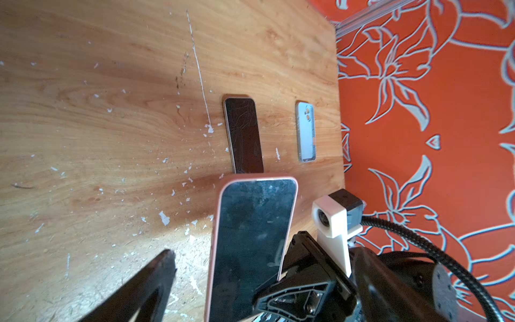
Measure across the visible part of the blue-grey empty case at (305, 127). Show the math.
True span ≈ 15.4 cm
Endpoints: (304, 102), (308, 161)
Span in the image = √((308 - 304)² + (161 - 102)²) = 59 px
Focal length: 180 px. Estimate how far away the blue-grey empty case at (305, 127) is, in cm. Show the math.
Depth = focal length × true span / span in the image = 180 × 15.4 / 59 = 47.0 cm
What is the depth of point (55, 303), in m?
0.177
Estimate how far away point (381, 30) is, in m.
0.634
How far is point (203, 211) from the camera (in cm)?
28.7
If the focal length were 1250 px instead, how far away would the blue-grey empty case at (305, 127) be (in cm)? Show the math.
Depth = focal length × true span / span in the image = 1250 × 15.4 / 59 = 326.3 cm
